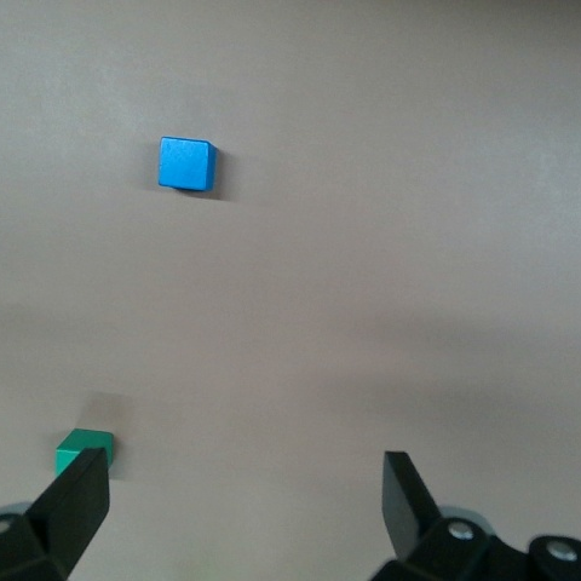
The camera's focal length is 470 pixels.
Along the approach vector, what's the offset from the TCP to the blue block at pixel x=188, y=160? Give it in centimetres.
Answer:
32.8 cm
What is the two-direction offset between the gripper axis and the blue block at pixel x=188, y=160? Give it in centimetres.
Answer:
8.0 cm to the left, then 15.6 cm up
